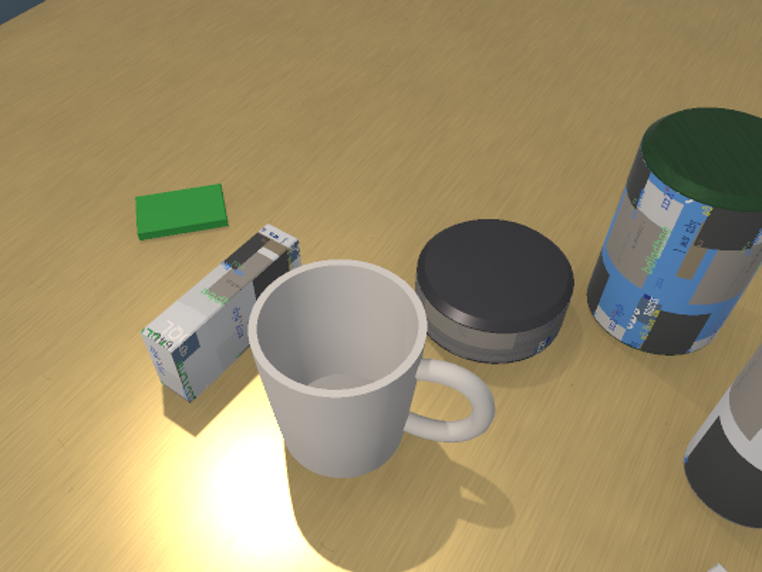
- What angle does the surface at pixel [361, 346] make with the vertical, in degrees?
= 5
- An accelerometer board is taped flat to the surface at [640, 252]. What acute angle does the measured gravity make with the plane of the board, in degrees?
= 0
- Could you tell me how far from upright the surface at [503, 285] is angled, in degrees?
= 90
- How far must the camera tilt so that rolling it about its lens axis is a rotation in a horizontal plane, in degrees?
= 43
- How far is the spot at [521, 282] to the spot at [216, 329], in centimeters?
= 16.1
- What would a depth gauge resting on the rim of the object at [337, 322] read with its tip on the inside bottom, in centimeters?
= 7.6
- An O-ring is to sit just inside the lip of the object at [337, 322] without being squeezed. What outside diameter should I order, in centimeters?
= 6.8
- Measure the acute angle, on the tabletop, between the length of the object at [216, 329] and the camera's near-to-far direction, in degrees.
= 34
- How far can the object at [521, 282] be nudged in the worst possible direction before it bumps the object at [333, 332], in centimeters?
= 3.6
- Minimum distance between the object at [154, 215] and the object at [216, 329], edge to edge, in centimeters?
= 5.9
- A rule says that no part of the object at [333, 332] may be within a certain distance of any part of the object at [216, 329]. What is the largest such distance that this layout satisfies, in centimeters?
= 3.6
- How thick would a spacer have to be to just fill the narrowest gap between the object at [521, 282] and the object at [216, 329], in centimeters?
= 6.5
